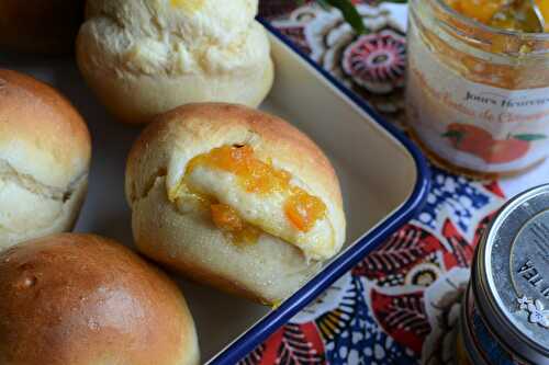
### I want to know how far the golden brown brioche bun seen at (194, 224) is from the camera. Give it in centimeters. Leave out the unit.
36.5

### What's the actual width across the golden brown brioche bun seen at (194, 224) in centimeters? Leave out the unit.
8.0

